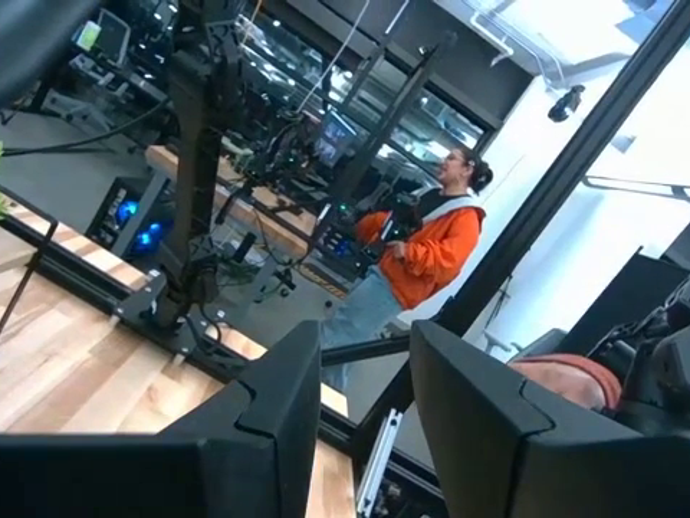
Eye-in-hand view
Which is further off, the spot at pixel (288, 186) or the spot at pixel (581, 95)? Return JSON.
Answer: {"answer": "spot at pixel (581, 95)"}
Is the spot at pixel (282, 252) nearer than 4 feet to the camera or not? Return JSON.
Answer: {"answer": false}
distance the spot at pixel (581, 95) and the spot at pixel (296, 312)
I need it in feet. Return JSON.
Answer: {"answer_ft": 10.0}
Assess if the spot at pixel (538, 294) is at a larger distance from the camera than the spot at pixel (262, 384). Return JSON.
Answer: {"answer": true}
